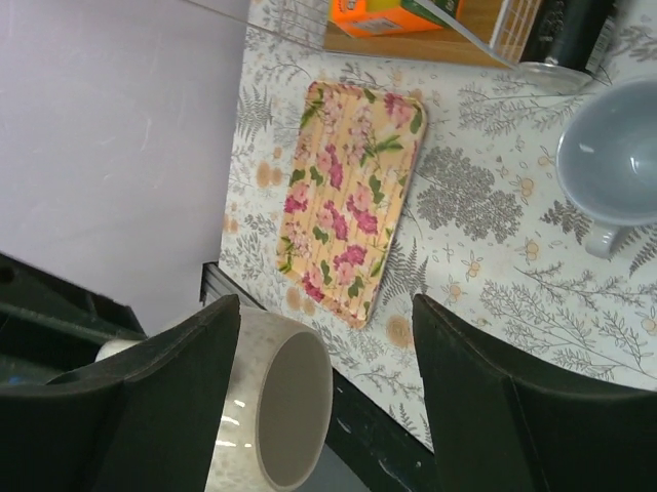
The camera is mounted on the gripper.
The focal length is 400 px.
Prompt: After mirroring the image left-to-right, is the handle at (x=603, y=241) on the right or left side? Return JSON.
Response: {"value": "left"}

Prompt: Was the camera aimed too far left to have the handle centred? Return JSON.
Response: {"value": "yes"}

